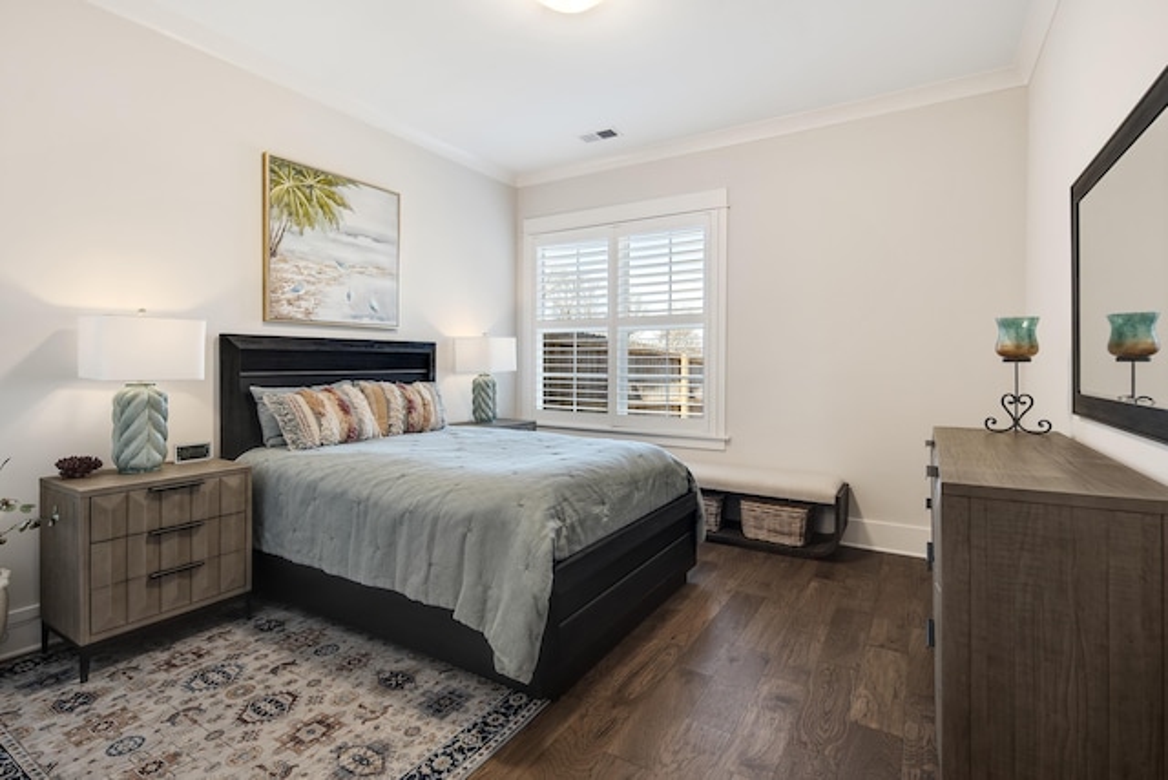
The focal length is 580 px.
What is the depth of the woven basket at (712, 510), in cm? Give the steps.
Edges: (713, 492), (713, 533)
Physical size: about 26.8 cm
Size in the image = 533 - 492 = 41 px
Depth = focal length * physical size / size in the image = 580 * 26.8 / 41 = 379.1 cm
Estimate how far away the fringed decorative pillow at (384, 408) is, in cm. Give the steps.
Edges: (373, 381), (399, 434)
Physical size: about 36.0 cm
Size in the image = sqrt((399 - 373)^2 + (434 - 381)^2) = 59 px
Depth = focal length * physical size / size in the image = 580 * 36.0 / 59 = 353.9 cm
